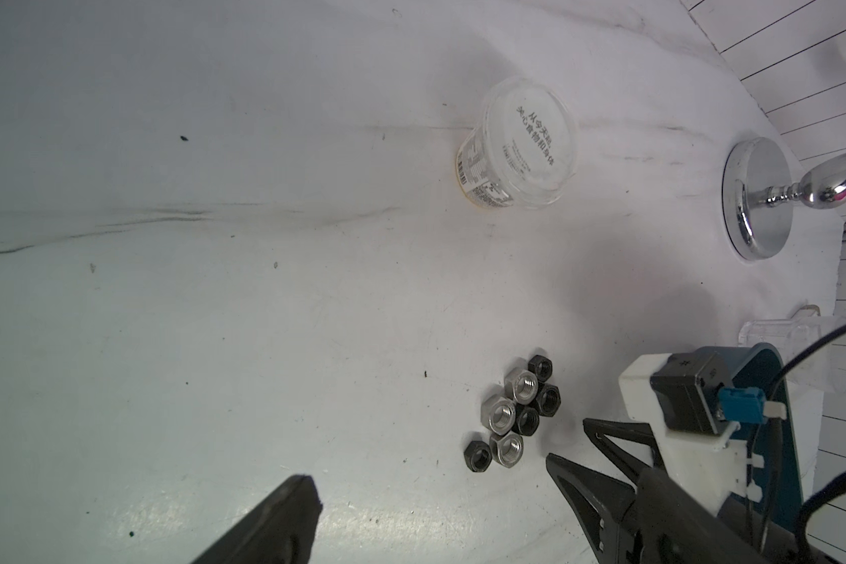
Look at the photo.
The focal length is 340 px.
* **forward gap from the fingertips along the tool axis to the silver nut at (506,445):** 124 mm
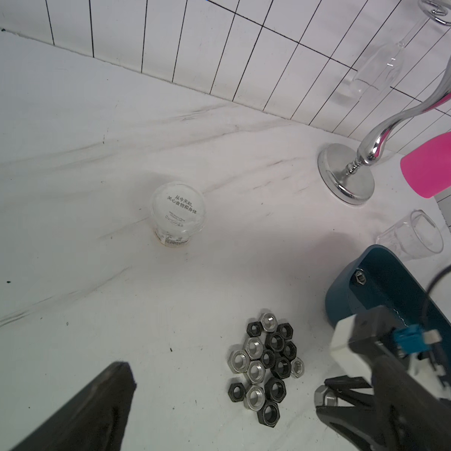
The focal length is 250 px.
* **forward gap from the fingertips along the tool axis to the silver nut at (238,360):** 150 mm
